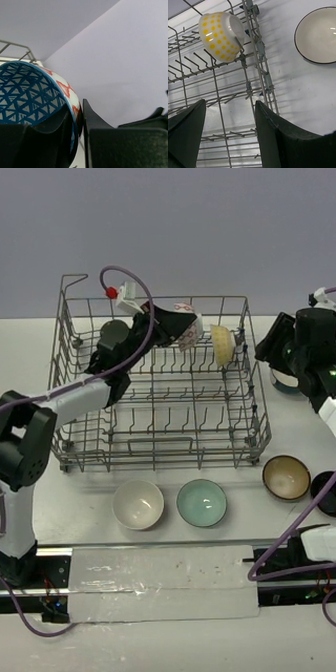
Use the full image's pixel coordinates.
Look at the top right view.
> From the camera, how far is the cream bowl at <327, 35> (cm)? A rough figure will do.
34 centimetres
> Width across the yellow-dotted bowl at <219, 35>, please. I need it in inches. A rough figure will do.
4 inches
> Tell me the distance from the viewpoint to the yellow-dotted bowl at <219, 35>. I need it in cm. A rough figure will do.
31 centimetres
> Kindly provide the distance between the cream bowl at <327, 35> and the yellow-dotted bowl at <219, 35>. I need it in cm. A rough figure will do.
23 centimetres
